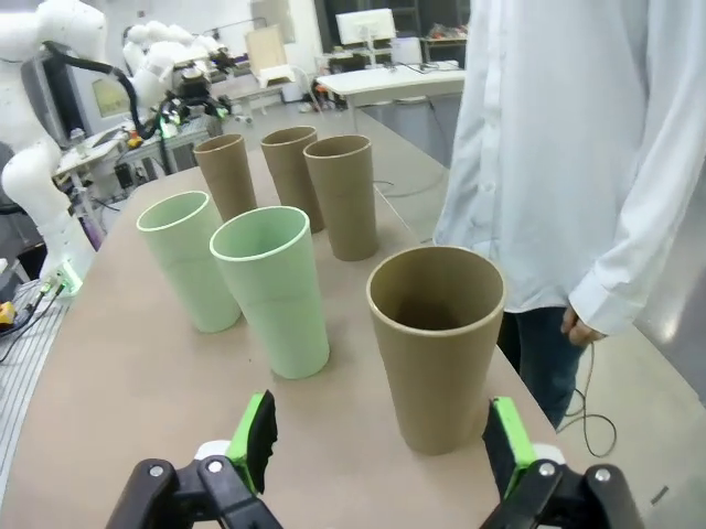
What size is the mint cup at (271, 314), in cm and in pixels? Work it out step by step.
Real size ≈ 17.0 cm
Endpoints: (255, 211), (282, 376)
Apparent size = sqrt((282 - 255)^2 + (376 - 211)^2) = 167 px
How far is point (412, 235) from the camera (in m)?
0.592
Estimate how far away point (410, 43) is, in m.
4.337
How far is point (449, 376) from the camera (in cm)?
23.1
